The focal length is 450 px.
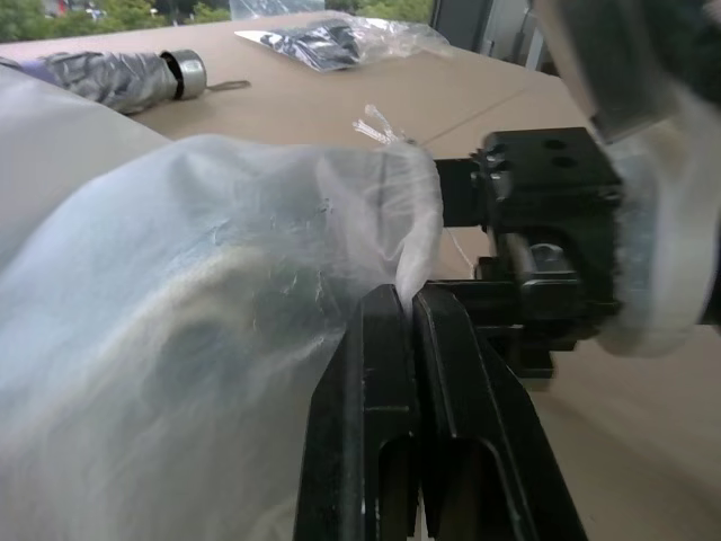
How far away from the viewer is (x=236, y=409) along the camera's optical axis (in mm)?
81

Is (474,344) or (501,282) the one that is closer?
(474,344)

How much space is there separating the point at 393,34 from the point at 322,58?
5.73 inches

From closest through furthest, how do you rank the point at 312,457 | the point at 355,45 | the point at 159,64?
1. the point at 312,457
2. the point at 159,64
3. the point at 355,45

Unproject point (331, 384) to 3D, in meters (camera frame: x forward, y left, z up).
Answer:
(0.067, 0.004, -0.017)

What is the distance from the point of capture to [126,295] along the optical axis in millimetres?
92

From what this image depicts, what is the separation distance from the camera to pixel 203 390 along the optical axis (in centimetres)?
8.0

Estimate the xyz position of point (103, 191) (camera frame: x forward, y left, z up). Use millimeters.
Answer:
(120, 69, 22)

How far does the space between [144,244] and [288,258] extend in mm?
33

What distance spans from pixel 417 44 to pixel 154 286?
0.555 metres

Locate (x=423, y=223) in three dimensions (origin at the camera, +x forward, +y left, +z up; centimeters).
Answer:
(11.4, -1.6, 1.2)

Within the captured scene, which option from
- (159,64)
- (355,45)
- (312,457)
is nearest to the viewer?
(312,457)

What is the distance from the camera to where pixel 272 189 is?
0.405ft

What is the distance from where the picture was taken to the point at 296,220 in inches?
4.59

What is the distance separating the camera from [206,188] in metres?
0.120

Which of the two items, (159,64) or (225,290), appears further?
(159,64)

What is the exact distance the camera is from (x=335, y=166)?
13.2 centimetres

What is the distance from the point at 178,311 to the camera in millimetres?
86

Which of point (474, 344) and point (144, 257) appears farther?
point (144, 257)

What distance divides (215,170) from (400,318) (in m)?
0.076

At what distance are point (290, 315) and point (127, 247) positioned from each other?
0.136 feet

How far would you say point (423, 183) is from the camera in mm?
122

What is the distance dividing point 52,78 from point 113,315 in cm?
26.5
